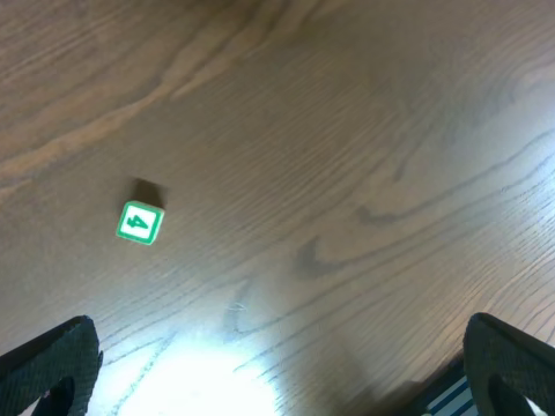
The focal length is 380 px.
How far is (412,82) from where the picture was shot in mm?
384

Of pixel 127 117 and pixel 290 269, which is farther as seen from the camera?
pixel 290 269

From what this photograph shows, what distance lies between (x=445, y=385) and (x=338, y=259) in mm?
178

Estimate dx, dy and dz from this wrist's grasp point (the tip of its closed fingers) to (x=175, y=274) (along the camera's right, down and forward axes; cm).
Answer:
(-9.3, 2.7, 24.9)

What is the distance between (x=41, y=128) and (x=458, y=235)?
0.42m

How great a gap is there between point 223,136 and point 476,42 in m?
0.29

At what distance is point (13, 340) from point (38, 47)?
0.25m

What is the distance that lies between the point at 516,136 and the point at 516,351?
41.6cm

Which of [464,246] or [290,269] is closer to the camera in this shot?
[290,269]

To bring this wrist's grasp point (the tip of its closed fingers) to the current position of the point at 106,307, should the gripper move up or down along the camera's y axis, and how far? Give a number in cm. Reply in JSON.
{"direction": "down", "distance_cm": 5.5}

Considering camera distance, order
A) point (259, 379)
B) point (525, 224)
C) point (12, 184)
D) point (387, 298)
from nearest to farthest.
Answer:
1. point (12, 184)
2. point (259, 379)
3. point (387, 298)
4. point (525, 224)

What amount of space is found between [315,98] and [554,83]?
0.28m

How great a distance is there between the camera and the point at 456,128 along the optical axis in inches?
15.60

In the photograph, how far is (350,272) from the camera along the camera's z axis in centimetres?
37.9

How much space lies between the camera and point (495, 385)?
0.08 m

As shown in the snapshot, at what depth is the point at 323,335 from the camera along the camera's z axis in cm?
37.5

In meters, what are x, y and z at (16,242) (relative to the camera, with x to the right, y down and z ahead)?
(-0.222, 0.029, 0.316)

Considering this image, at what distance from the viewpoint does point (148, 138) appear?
334 mm

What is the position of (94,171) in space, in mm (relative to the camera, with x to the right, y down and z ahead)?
(-160, -32, 326)

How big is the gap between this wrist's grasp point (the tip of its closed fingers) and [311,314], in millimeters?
288

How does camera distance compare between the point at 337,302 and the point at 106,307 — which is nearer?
the point at 106,307

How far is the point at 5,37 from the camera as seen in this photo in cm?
30.8

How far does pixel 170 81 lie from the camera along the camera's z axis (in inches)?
13.22

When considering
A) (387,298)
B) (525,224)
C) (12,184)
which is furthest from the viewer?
(525,224)

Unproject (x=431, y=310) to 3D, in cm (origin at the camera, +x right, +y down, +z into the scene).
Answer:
(16.4, 10.9, 39.9)

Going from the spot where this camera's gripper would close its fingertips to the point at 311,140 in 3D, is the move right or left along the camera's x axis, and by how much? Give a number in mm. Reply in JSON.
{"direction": "right", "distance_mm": 34}

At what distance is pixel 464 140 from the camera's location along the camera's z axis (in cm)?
39.9
